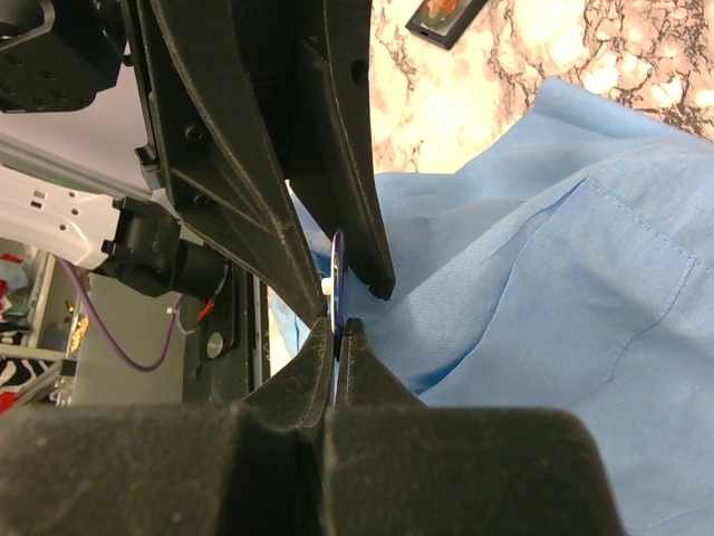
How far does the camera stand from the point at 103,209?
0.421m

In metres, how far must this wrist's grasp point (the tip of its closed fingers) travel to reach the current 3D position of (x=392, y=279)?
0.027

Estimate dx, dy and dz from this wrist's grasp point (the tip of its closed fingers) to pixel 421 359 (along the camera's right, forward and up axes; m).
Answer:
(0.028, 0.008, -0.012)

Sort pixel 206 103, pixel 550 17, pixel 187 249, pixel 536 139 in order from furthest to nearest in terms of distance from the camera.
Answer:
1. pixel 187 249
2. pixel 550 17
3. pixel 536 139
4. pixel 206 103

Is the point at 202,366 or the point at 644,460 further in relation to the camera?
the point at 202,366

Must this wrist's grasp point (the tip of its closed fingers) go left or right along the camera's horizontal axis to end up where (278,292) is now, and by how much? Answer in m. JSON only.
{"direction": "left", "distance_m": 0.024}

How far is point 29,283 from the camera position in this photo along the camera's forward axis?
1.963 m

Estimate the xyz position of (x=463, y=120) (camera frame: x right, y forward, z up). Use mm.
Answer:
(87, 369, 127)

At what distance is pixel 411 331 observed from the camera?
0.512ft

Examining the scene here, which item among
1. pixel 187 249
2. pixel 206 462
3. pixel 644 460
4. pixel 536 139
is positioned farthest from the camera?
pixel 187 249

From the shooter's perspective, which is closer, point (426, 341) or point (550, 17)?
point (426, 341)

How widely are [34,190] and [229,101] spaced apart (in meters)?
0.357

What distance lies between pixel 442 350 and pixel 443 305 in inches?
0.66

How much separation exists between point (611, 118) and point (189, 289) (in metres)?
0.440

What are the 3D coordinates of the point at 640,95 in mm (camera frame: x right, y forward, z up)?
(181, 278, 112)

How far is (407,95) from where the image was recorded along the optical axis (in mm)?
424

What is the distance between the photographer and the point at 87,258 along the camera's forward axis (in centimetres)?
41.3

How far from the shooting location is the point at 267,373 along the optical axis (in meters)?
0.445

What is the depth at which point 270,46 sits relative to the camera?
151 mm

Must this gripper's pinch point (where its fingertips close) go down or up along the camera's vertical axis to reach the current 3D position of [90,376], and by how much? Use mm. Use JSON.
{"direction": "down", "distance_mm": 165}

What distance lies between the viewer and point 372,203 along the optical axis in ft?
0.516

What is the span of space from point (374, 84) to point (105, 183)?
0.536 meters

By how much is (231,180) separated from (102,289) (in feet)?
2.654

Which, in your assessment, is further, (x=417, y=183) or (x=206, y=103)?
(x=417, y=183)

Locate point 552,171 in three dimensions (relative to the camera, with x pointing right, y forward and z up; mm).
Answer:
(124, 281, 64)

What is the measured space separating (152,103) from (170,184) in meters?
0.030

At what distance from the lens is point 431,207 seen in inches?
14.01
